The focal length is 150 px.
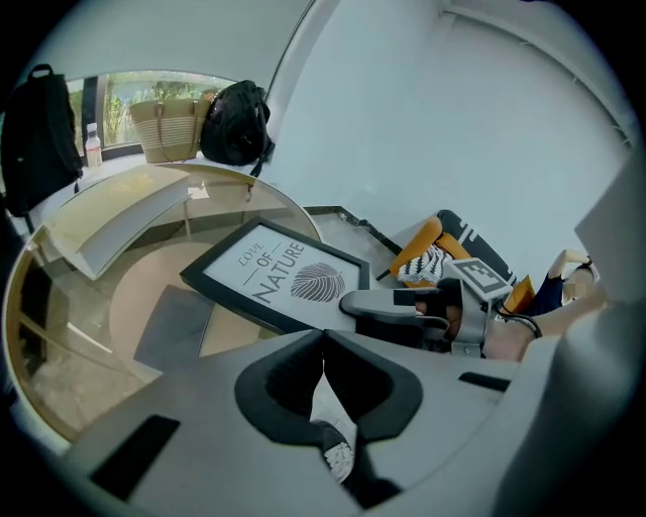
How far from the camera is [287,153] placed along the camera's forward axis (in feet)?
2.642

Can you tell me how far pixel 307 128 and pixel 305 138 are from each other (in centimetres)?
6.3

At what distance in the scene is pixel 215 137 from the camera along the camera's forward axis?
0.463m

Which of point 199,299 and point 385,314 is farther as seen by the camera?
point 199,299

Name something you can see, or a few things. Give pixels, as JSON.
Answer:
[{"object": "black backpack", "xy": [237, 122]}]

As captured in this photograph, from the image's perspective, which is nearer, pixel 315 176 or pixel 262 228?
pixel 262 228

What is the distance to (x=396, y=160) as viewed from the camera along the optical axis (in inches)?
49.20

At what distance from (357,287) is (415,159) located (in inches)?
62.04

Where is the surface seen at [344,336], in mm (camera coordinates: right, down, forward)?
(14, 49, 88)

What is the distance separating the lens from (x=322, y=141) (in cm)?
89.7

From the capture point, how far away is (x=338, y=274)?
7.99 inches

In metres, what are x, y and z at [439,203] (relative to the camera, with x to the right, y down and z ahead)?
(1.077, -0.497, 1.165)

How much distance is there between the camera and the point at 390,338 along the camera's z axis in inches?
5.53

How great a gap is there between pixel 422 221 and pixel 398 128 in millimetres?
936

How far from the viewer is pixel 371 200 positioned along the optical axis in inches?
60.67

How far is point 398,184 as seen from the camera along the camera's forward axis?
1.331m

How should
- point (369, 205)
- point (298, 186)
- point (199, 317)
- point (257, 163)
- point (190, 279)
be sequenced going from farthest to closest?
point (369, 205) → point (298, 186) → point (257, 163) → point (199, 317) → point (190, 279)

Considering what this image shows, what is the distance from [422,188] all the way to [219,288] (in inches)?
64.67
